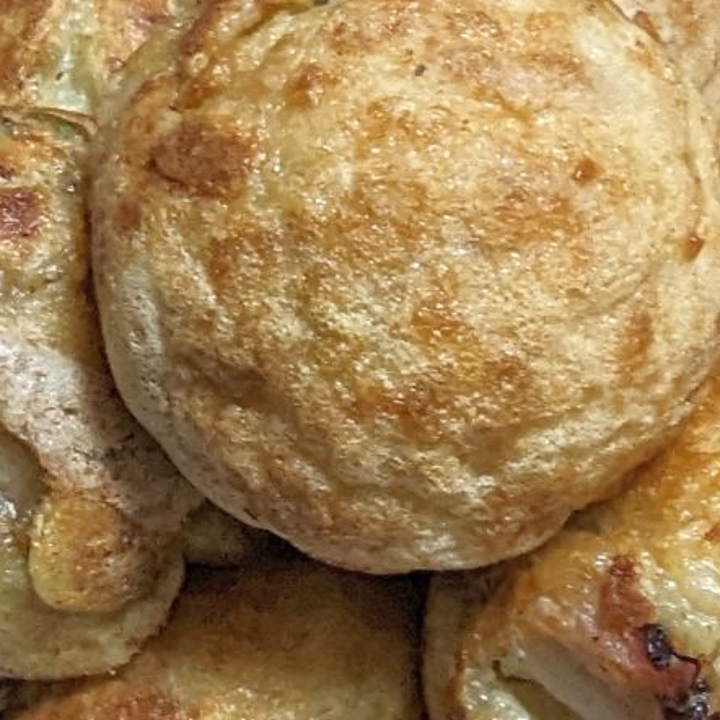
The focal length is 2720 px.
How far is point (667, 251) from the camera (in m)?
0.186
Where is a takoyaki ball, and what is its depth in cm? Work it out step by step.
Pixel: (409, 248)
Endpoints: (113, 96), (696, 388)
Span in the image = sqrt((696 - 113)^2 + (388 - 96)^2) = 652 px
Actual span: about 4.4 cm
Distance from the camera = focal length * actual span / span in the image = 2720 * 4.4 / 652 = 18.4 cm
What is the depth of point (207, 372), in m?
0.183
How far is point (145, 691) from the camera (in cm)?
20.5
